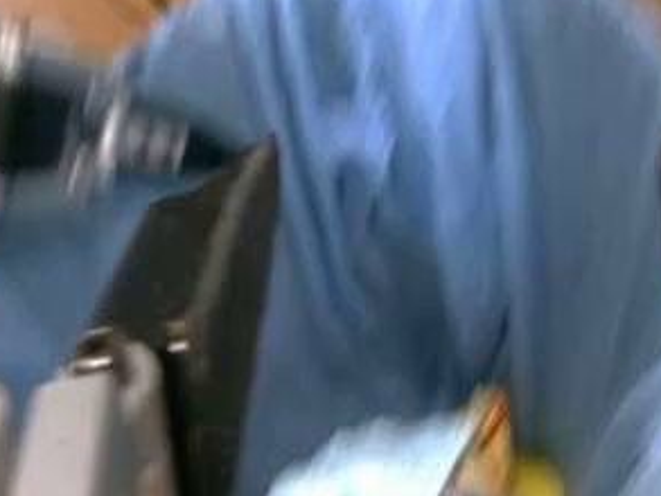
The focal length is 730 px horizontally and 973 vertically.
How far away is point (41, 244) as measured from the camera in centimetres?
26.2

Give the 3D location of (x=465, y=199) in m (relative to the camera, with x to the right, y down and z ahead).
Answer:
(0.062, -0.017, 0.327)

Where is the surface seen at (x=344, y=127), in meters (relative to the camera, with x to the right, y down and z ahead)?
(0.007, -0.041, 0.325)

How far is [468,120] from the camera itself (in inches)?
12.18

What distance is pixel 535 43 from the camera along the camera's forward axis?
0.276m

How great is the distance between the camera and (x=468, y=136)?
1.027 feet

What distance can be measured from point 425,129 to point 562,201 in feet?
0.209

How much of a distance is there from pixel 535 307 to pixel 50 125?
211mm

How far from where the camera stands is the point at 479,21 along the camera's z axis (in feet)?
0.941

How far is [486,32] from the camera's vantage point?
0.288 metres

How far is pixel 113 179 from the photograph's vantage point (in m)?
0.273

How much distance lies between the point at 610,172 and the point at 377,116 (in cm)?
10.5

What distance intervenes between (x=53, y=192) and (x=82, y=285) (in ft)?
0.098

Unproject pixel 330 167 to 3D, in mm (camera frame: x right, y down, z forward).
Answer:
(1, -28, 332)

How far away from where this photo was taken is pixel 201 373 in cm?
8.3

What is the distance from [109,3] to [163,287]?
1723 millimetres

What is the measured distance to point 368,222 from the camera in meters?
0.347

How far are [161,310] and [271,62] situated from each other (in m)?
0.231
